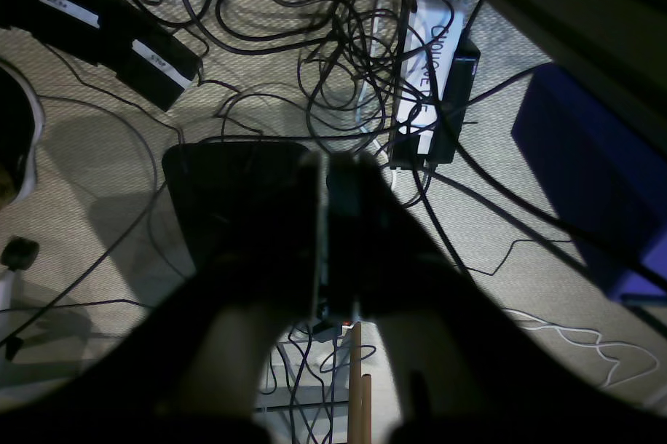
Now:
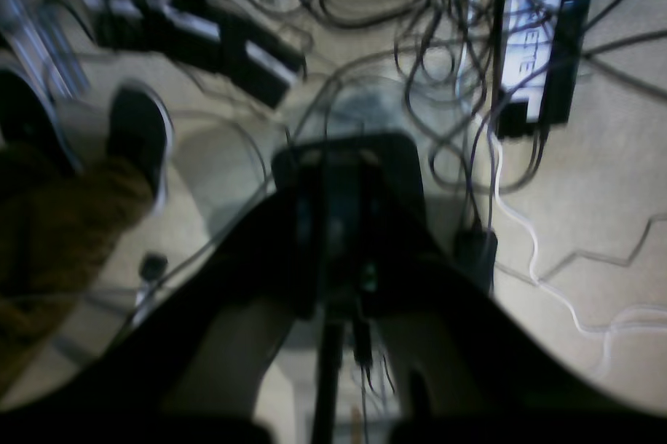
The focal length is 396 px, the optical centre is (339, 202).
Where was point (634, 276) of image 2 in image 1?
[496, 283]
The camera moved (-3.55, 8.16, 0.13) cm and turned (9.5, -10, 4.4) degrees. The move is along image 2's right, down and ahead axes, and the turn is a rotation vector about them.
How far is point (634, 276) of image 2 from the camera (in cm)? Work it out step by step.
Same point in image 1: (496, 283)
Lens distortion: small
With the camera's turn undone = (496, 283) rotated by (-9.5, 10, -4.4) degrees = (603, 349)
Shift in y = 349 - 276 = 73 px
Pixels from centre = 349 - 202 = 147 px
Depth = (focal length * move down - pixels from centre * move ahead) / shift = (396 * 8.16 - 147 * 0.13) / 73 = (3231.36 - 19.11) / 73 = 3212.25 / 73 = 44.0 cm
